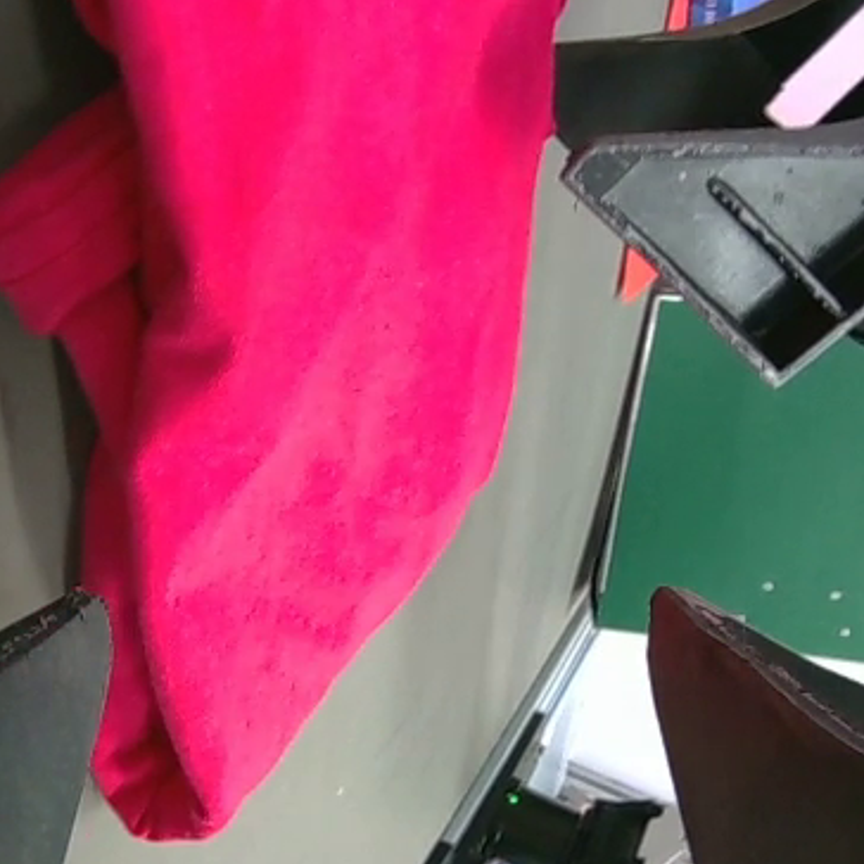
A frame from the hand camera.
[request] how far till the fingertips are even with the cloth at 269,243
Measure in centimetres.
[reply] 6.2 centimetres
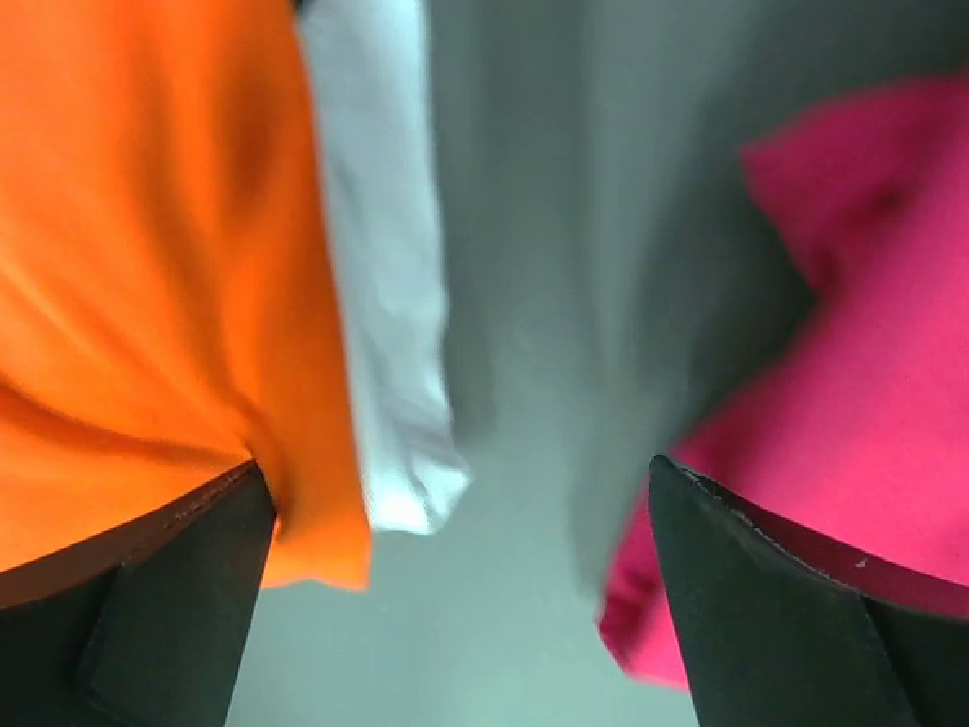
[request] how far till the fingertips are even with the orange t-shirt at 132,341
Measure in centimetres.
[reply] 2.8 centimetres
